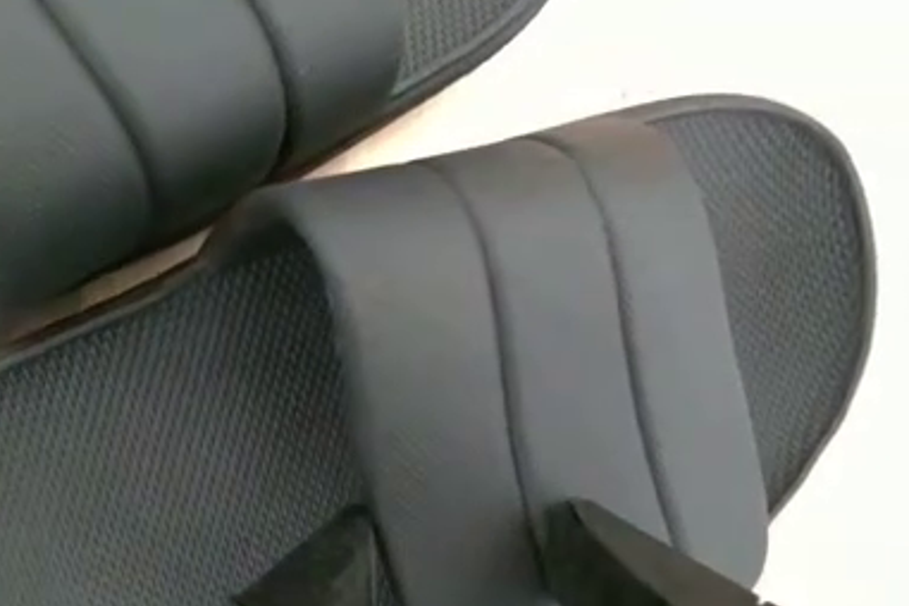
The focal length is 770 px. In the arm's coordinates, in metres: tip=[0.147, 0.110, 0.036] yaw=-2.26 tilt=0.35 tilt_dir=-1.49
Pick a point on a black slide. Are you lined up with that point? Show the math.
Black slide: at (480, 335)
Going straight down, the gripper lands at: (465, 532)
Error right in the image ≈ 0.003 m
Error up in the image ≈ 0.028 m
Image right, in the arm's axes = (cos(yaw), sin(yaw)) = (cos(-2.26), sin(-2.26)) = (-0.636, -0.772)
Image up, in the arm's axes = (-sin(yaw), cos(yaw)) = (0.772, -0.636)
Move = error right · image right + error up · image up = 0.003 · (-0.636, -0.772) + 0.028 · (0.772, -0.636) = (0.020, -0.020) m
New position = tip + move = (0.147, 0.110) + (0.020, -0.020) = (0.167, 0.090) m
Distance to move = √(0.020² + (-0.020)²) = 0.028 m
Lined up (within 0.02 m)? 0.028 ≥ 0.02, so no
